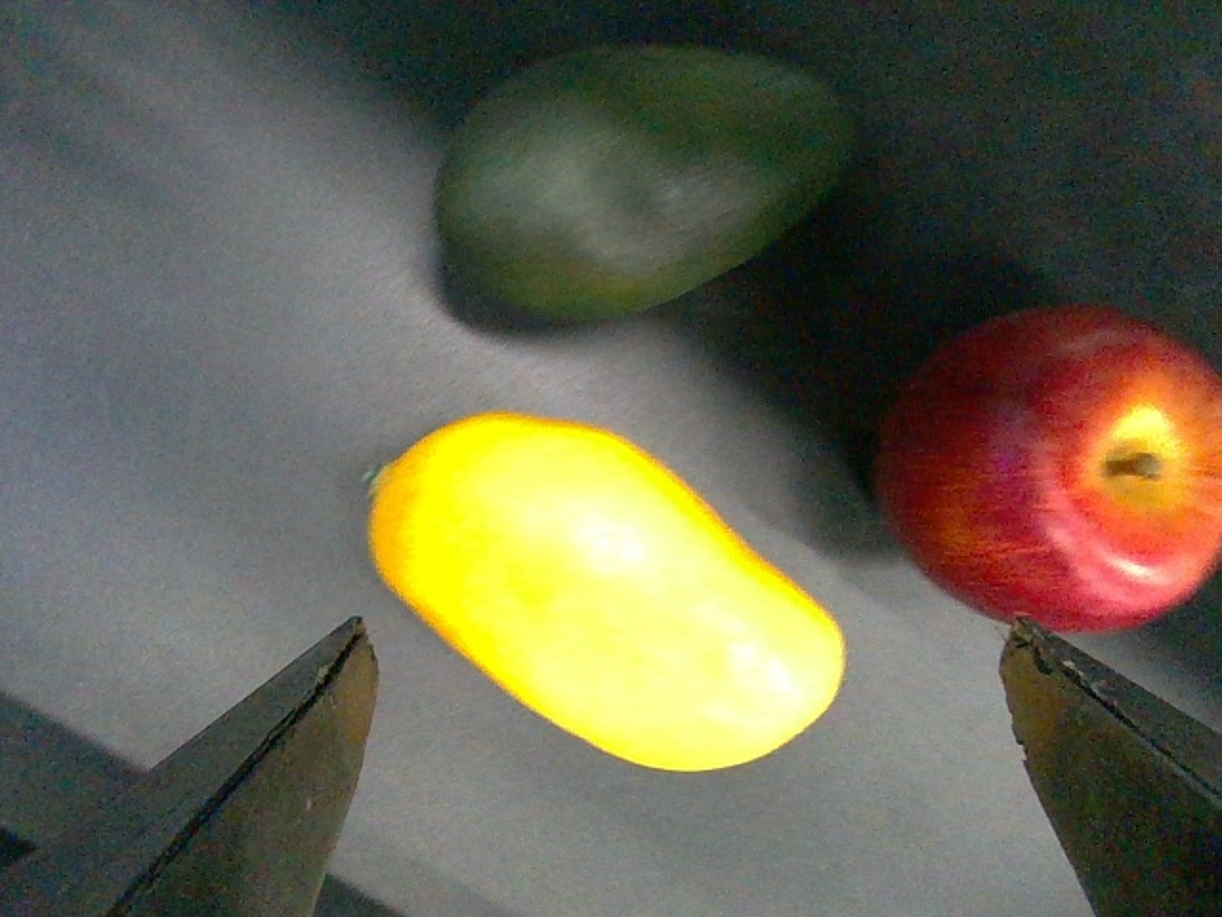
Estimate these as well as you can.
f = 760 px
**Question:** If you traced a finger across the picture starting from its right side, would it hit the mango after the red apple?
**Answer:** Yes.

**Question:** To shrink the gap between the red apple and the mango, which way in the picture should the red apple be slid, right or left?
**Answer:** Left.

